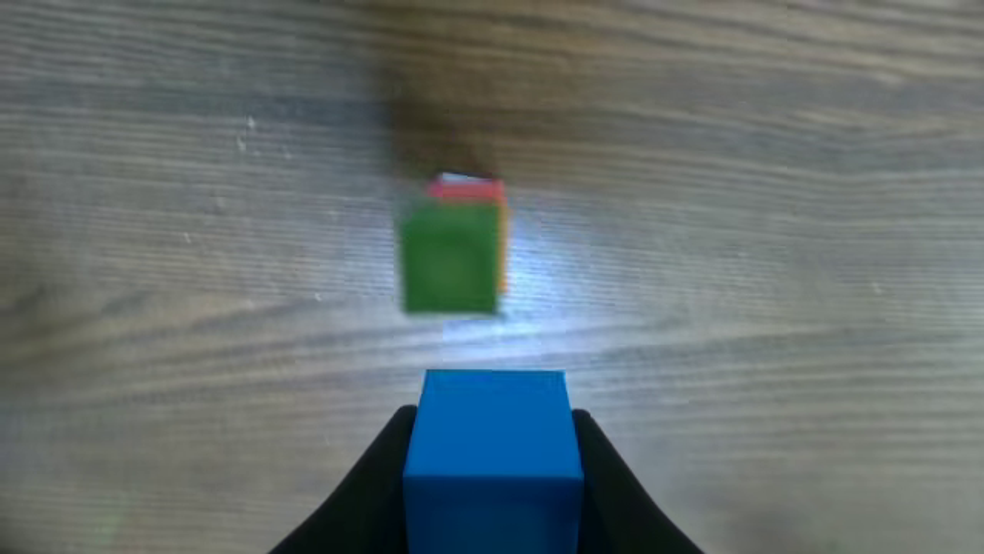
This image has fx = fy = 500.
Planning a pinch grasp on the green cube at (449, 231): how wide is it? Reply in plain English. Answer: Somewhere near 2.2 cm.
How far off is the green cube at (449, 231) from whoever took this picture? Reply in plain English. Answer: About 11.5 cm from the camera.
